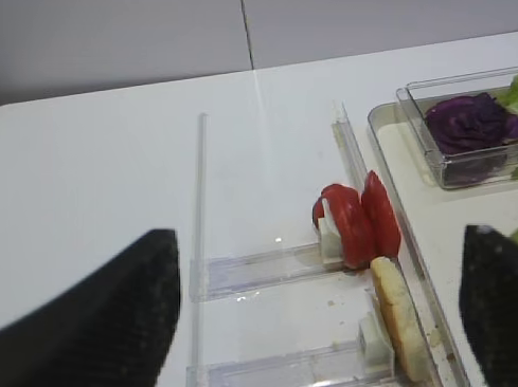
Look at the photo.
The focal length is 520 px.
Based on this wrist cam shot, is the tomato slices @ column 356, row 219 left of where the TCP is now? Return a boolean. -> False
Estimate how much forward motion is left before the fingertips come level with the tomato slices @ column 356, row 219. In centimetres, please. Tell me briefly. -> Around 28.0 cm forward.
